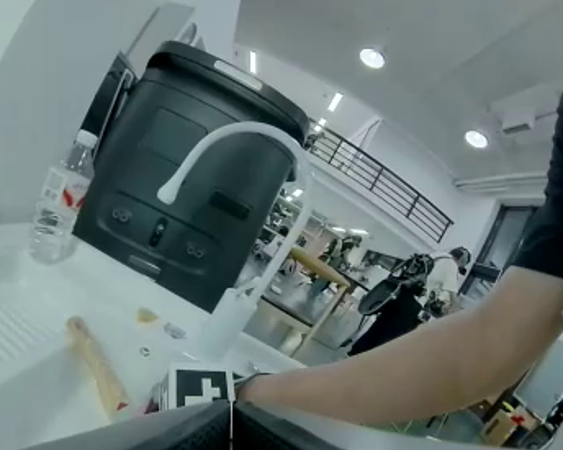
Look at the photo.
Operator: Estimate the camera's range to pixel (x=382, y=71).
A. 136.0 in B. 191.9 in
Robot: B
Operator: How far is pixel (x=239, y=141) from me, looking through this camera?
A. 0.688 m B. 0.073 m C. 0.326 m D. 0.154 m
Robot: A
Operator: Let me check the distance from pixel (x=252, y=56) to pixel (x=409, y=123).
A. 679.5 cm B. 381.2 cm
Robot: B
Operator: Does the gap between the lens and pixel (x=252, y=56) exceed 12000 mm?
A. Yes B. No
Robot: B
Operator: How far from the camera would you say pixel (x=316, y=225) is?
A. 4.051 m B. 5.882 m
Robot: B
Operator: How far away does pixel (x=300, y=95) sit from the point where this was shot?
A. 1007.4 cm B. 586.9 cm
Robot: B
